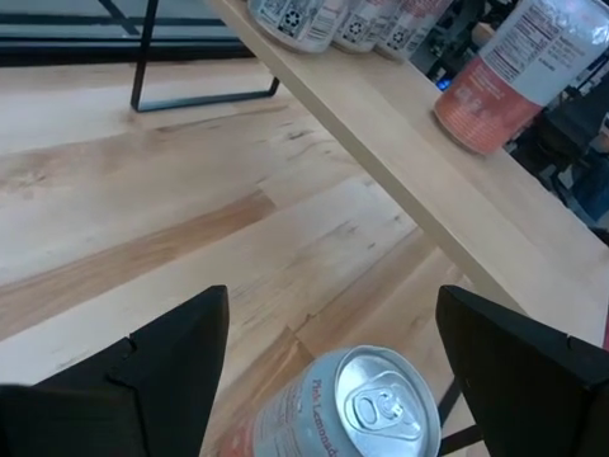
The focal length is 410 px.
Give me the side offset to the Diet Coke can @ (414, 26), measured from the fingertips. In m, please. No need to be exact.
0.08 m right
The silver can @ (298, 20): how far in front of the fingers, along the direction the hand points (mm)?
roughly 192 mm
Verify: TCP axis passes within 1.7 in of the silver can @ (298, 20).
no
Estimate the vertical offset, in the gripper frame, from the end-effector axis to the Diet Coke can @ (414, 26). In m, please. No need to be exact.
0.10 m up
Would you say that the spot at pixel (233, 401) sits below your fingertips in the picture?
yes
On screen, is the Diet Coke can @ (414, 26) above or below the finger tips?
above
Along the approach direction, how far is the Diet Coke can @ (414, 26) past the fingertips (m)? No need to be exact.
roughly 0.27 m
